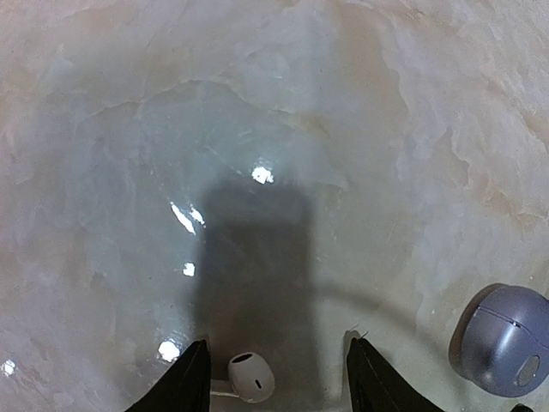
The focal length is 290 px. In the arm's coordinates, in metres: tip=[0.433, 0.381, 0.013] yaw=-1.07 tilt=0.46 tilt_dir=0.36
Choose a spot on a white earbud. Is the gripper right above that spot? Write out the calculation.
White earbud: pixel (250, 384)
Going straight down, the gripper lands at: (278, 351)
Gap right in the image ~ -0.010 m
Gap up in the image ~ -0.008 m
Image right, in the arm's axes = (cos(yaw), sin(yaw)) = (cos(-1.07), sin(-1.07)) = (0.480, -0.877)
Image up, in the arm's axes = (-sin(yaw), cos(yaw)) = (0.877, 0.480)
Move = gap right * image right + gap up * image up = -0.010 * (0.480, -0.877) + (-0.008) * (0.877, 0.480) = (-0.012, 0.005) m
New position = tip + move = (0.433, 0.381) + (-0.012, 0.005) = (0.421, 0.386) m
Length of the move = sqrt((-0.012)**2 + 0.005**2) = 0.013 m
Lined up (within 0.02 m)? 0.013 < 0.02, so yes
